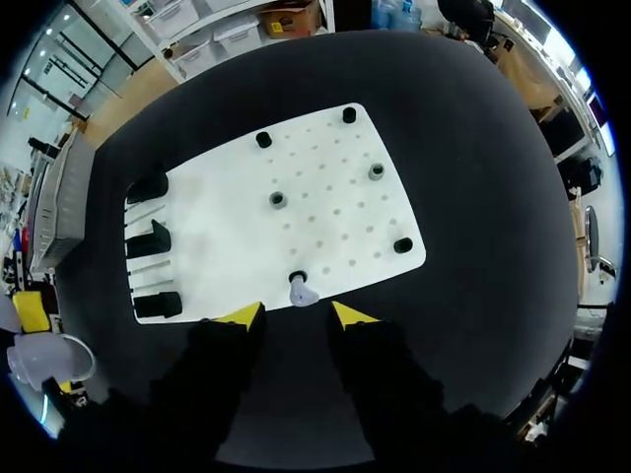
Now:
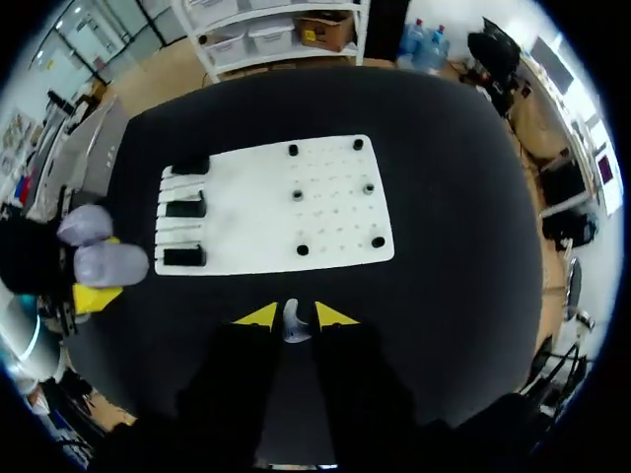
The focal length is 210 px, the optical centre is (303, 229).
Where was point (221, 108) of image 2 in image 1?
[178, 113]
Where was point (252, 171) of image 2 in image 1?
[218, 179]
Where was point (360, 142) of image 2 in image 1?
[351, 111]
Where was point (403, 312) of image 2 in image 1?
[443, 328]
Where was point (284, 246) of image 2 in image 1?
[273, 273]
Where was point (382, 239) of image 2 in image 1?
[407, 241]
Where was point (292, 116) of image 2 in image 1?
[259, 100]
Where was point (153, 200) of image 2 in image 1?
[121, 237]
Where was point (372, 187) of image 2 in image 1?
[380, 169]
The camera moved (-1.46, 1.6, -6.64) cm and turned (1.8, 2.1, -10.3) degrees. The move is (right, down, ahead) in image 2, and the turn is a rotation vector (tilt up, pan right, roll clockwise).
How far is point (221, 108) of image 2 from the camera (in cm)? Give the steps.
Same point in image 1: (178, 113)
Lens distortion: too large to triangulate
Estimated depth ≈ 28.0 cm
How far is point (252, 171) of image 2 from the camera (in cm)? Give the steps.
Same point in image 1: (218, 179)
Lens distortion: too large to triangulate
Estimated depth ≈ 24.2 cm
